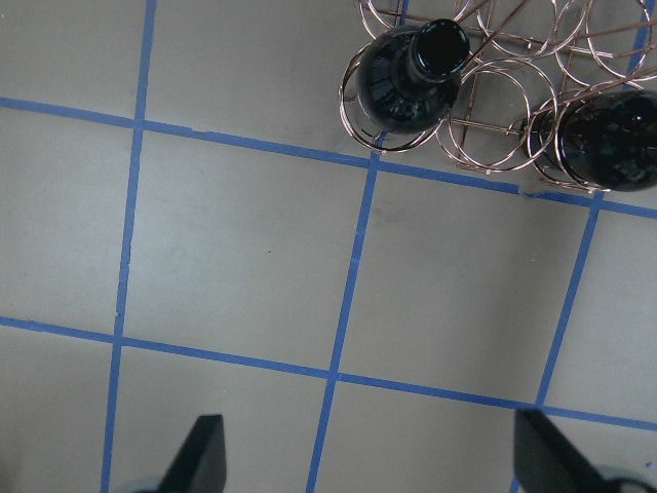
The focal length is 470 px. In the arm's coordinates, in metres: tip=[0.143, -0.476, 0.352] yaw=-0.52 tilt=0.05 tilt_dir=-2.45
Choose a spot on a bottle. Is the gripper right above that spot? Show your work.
Bottle: pixel (393, 102)
Going straight down, the gripper lands at: (348, 254)
Error right in the picture ≈ 0.028 m
Error up in the picture ≈ 0.130 m
Picture right, in the arm's axes = (cos(yaw), sin(yaw)) = (cos(-0.52), sin(-0.52)) = (0.868, -0.497)
Picture up, in the arm's axes = (-sin(yaw), cos(yaw)) = (0.497, 0.868)
Move = error right · picture right + error up · picture up = 0.028 · (0.868, -0.497) + 0.130 · (0.497, 0.868) = (0.089, 0.099) m
New position = tip + move = (0.143, -0.476) + (0.089, 0.099) = (0.232, -0.377) m
Distance to move = √(0.089² + 0.099²) = 0.133 m
Lined up (within 0.02 m)? 0.133 ≥ 0.02, so no
